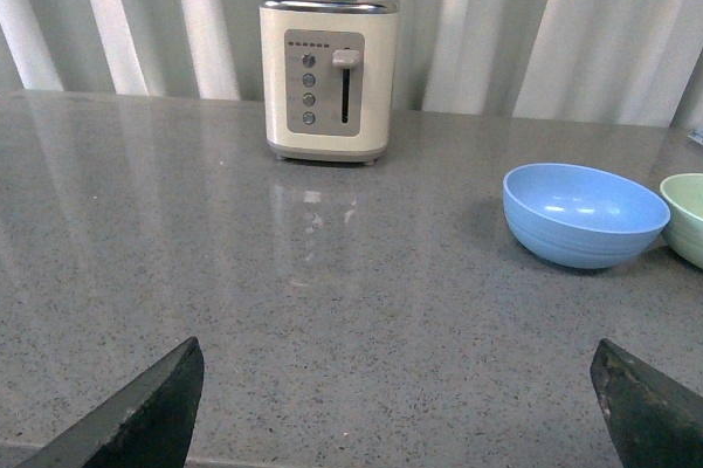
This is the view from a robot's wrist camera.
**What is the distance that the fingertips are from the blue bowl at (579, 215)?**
The blue bowl at (579, 215) lies roughly 41.9 cm from the fingertips.

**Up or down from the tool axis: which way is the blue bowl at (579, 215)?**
In the gripper's own frame, the vertical direction toward the blue bowl at (579, 215) is down.

